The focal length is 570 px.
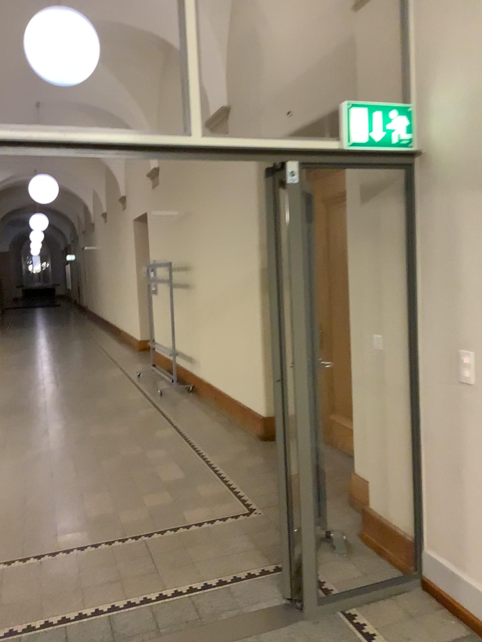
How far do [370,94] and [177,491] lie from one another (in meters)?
2.97

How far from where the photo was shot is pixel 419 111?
8.52 ft

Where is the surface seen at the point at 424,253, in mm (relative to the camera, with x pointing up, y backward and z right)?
(319, -2668, 864)

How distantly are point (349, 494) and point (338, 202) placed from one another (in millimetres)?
1884

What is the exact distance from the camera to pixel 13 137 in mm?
2077

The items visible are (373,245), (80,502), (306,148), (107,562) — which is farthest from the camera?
(80,502)

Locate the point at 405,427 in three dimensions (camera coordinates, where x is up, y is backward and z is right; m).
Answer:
(-0.54, -2.92, 0.84)

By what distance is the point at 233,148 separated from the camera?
2396 mm

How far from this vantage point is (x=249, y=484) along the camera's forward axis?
14.1 ft

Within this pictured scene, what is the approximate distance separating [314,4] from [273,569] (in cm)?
359

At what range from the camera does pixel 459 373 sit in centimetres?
250

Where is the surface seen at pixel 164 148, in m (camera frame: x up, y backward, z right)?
(0.71, -2.34, -0.32)

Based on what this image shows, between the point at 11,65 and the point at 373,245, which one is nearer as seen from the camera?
the point at 11,65

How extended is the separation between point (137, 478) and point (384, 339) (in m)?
2.42

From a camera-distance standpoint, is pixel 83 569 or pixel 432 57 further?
pixel 83 569

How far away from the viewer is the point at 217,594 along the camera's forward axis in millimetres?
2918

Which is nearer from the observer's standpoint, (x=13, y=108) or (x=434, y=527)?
(x=13, y=108)

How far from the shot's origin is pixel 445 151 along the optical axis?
2462mm

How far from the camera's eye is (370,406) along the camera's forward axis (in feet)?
10.5

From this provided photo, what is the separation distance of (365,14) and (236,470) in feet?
10.9

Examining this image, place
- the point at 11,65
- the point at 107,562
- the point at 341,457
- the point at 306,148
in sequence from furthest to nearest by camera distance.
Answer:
the point at 107,562, the point at 341,457, the point at 306,148, the point at 11,65

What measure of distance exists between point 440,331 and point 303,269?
696 mm

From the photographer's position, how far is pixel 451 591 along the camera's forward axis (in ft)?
8.87
